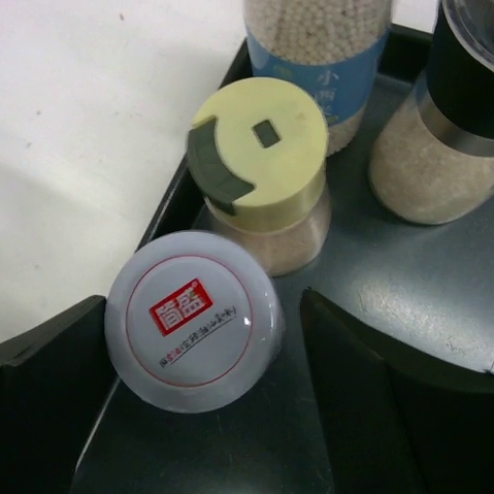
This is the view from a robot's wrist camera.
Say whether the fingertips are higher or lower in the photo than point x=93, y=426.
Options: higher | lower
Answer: higher
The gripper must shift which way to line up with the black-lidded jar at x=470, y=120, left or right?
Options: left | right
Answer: right
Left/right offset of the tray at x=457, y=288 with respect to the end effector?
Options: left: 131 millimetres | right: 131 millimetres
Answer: right: 131 millimetres
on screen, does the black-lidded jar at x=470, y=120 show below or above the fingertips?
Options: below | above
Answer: above
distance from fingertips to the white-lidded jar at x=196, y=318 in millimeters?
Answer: 14 millimetres
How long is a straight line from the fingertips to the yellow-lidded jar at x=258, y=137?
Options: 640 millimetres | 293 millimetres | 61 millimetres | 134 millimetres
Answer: 61 millimetres
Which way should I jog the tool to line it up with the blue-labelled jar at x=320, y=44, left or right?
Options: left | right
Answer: right
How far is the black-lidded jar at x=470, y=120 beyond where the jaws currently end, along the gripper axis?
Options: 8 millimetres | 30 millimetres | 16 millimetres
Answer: 30 millimetres
